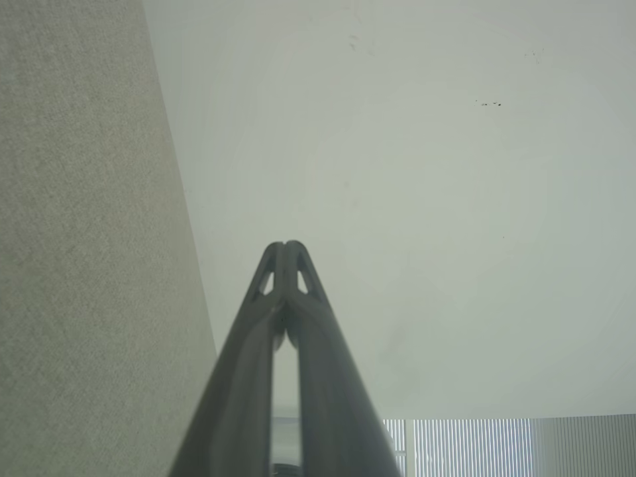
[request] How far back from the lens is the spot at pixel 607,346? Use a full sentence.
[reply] The camera sees the spot at pixel 607,346 at a depth of 0.84 m.
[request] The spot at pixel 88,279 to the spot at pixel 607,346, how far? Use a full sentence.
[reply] From the spot at pixel 88,279 to the spot at pixel 607,346 it is 1.12 m.
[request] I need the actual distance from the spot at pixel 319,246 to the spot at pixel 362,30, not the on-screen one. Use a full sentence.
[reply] The spot at pixel 319,246 and the spot at pixel 362,30 sit about 0.41 m from each other.
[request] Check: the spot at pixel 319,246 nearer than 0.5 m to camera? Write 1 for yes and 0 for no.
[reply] 0
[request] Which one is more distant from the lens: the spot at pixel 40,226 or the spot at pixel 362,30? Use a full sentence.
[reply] Looking at the spot at pixel 40,226 and the spot at pixel 362,30, the one further back is the spot at pixel 362,30.
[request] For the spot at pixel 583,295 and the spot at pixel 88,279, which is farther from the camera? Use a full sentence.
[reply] Of the spot at pixel 583,295 and the spot at pixel 88,279, the more distant from the viewpoint is the spot at pixel 583,295.
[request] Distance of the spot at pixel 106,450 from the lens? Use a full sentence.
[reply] The estimated depth of the spot at pixel 106,450 from the camera is 0.22 m.
